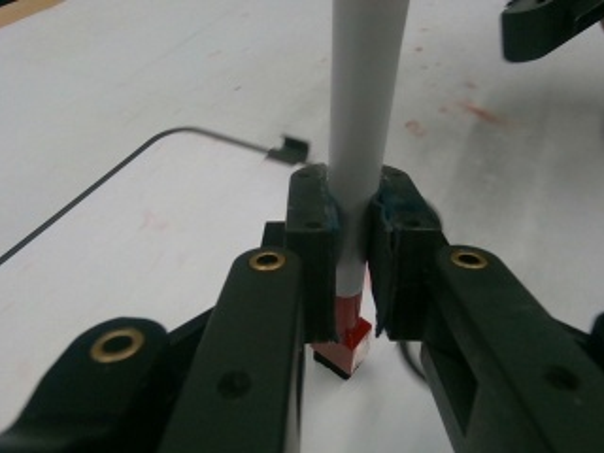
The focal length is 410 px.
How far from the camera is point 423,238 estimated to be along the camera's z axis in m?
0.078

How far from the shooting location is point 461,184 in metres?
0.202

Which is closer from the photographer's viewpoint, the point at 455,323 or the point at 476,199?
the point at 455,323

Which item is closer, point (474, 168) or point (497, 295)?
point (497, 295)

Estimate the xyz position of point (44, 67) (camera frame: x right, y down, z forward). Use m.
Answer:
(-0.183, -0.114, 0.298)

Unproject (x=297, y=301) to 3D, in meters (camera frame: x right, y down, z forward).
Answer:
(-0.001, 0.012, 0.064)

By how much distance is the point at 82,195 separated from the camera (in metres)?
0.202

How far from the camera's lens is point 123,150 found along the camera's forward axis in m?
0.229

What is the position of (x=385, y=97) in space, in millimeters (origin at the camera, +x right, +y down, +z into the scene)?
(16, -24, 75)

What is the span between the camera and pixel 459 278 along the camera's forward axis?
0.223ft

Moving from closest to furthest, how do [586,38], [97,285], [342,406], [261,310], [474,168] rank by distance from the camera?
1. [261,310]
2. [342,406]
3. [97,285]
4. [474,168]
5. [586,38]

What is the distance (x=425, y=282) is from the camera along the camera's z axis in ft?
0.257

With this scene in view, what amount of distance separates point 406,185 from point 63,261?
0.148m

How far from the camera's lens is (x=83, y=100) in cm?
26.5

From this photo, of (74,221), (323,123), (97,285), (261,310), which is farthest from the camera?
(323,123)

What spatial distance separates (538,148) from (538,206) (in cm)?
4.9

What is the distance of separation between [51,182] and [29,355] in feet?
0.328

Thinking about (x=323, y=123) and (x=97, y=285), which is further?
(x=323, y=123)

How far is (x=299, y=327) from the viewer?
62 mm

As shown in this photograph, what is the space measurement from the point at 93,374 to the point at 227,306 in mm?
20

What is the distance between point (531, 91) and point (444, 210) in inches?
5.39

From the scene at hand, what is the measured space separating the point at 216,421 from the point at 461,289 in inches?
1.66

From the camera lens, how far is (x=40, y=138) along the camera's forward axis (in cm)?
23.8
